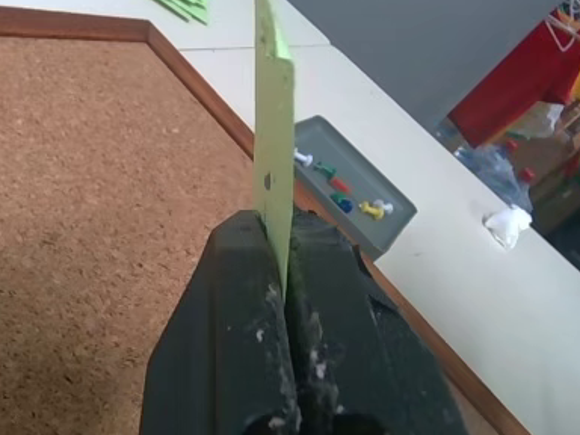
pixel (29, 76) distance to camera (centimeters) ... 22.1
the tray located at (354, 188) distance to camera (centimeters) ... 39.3
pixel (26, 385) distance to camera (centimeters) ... 13.8
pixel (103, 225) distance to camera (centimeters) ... 19.3
